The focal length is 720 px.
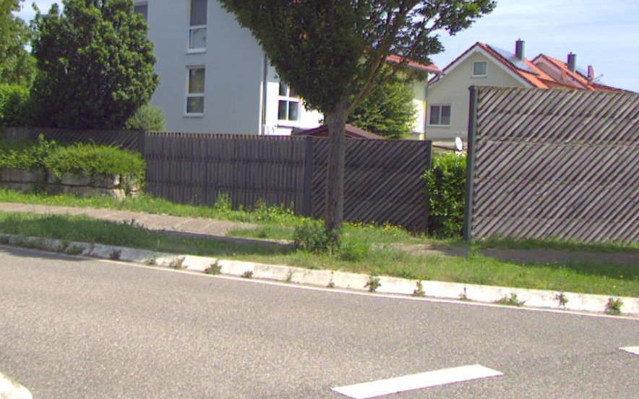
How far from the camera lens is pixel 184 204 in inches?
694

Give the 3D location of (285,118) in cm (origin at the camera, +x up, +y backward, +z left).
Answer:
(304, -2837, 139)

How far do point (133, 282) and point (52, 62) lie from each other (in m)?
13.5

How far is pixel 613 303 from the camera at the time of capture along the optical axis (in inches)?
342

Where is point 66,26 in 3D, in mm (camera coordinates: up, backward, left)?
(4631, -18922, 6971)

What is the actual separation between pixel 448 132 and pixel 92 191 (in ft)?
101

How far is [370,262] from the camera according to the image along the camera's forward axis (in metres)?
9.48

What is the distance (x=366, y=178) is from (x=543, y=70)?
1247 inches

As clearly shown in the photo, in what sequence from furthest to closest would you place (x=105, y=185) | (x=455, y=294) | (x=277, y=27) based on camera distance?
1. (x=105, y=185)
2. (x=277, y=27)
3. (x=455, y=294)

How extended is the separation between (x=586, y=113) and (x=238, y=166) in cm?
838

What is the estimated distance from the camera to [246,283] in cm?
845

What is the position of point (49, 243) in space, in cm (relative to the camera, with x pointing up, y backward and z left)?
(-65, -1025, 403)

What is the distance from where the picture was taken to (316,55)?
398 inches

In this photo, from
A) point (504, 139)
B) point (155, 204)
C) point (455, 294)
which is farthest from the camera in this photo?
point (155, 204)

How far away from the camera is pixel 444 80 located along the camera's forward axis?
46004mm

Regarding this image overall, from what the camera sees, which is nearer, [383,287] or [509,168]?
[383,287]

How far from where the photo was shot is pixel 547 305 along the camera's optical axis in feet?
27.8

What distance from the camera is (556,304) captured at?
8562mm

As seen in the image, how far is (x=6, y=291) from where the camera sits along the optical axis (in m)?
7.06

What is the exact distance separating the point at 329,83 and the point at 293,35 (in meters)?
0.83

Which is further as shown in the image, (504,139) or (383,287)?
(504,139)

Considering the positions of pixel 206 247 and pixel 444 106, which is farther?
pixel 444 106

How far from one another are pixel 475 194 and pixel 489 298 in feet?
19.9
